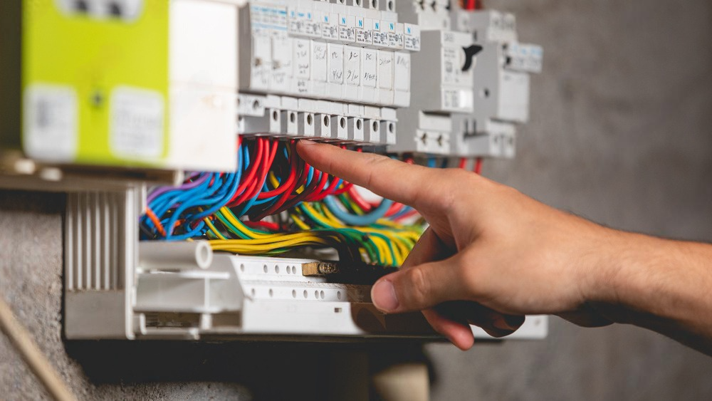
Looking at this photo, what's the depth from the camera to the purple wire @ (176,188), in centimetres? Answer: roughly 76.7cm
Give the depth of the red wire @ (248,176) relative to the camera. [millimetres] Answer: roughly 788mm
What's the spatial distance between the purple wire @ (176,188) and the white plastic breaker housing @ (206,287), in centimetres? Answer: roughly 9.0cm
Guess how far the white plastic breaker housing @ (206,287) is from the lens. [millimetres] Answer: roughly 698mm
